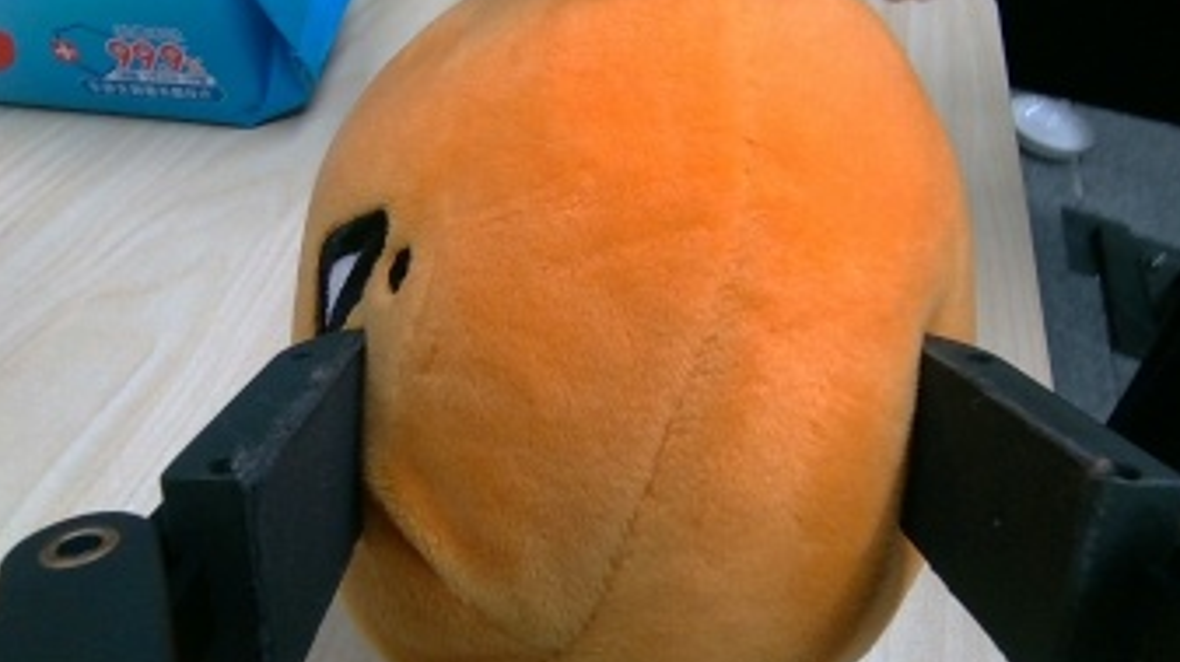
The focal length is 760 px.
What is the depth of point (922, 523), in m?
0.088
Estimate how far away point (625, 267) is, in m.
0.074
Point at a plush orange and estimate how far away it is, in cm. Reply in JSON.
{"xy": [639, 243], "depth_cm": 7.4}
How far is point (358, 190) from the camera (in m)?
0.092
